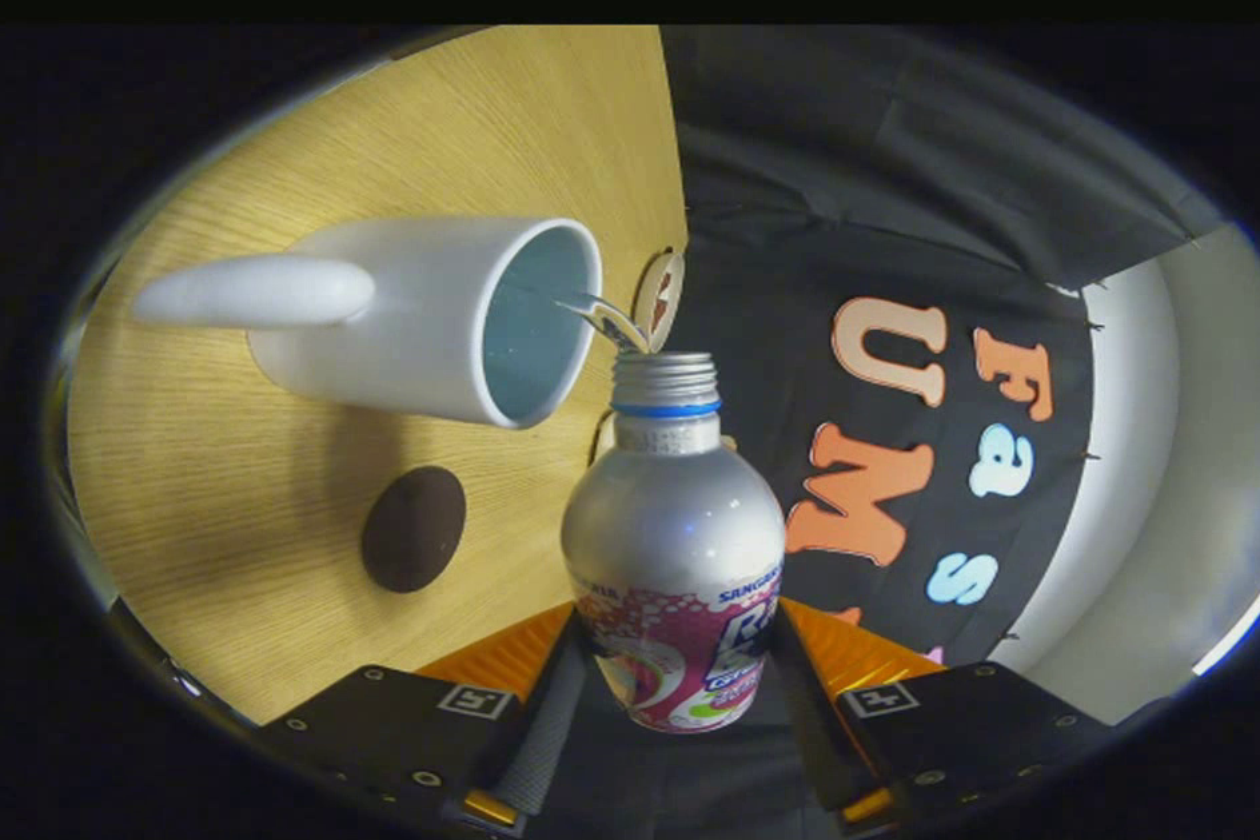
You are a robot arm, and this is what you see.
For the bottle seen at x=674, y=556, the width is 2.5 inches.
